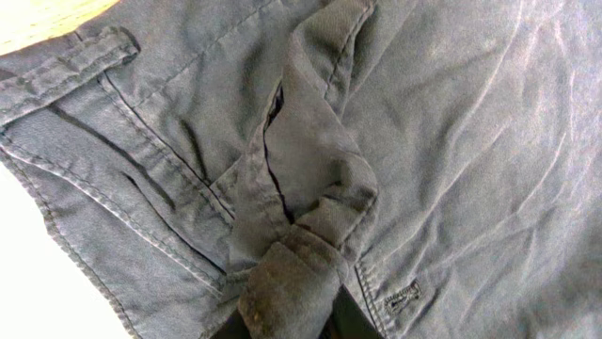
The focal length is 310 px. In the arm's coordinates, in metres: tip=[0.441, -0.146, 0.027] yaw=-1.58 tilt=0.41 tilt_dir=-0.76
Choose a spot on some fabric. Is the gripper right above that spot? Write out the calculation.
Fabric: at (270, 152)
Spot straight below the gripper: (298, 278)
Offset right in the picture ≈ -0.002 m
Offset up in the picture ≈ 0.036 m
Picture right, in the arm's axes = (cos(yaw), sin(yaw)) = (cos(-1.58), sin(-1.58)) = (-0.009, -1.000)
Picture up, in the arm's axes = (-sin(yaw), cos(yaw)) = (1.000, -0.009)
Move = offset right × picture right + offset up × picture up = -0.002 × (-0.009, -1.000) + 0.036 × (1.000, -0.009) = (0.036, 0.002) m
New position = tip + move = (0.441, -0.146) + (0.036, 0.002) = (0.477, -0.144) m
Distance to move = √(0.036² + 0.002²) = 0.036 m
Lined up (within 0.02 m)? 0.036 ≥ 0.02, so no
